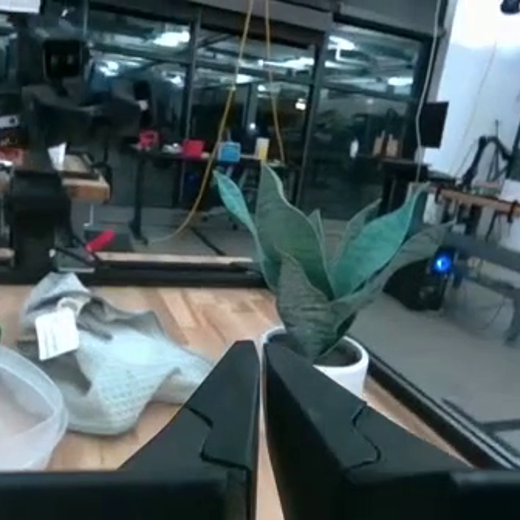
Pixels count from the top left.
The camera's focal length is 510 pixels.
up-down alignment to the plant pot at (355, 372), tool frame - Down by 16.8 cm.
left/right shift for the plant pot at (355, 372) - Right by 9.9 cm.
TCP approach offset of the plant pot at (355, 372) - 27.1 cm.
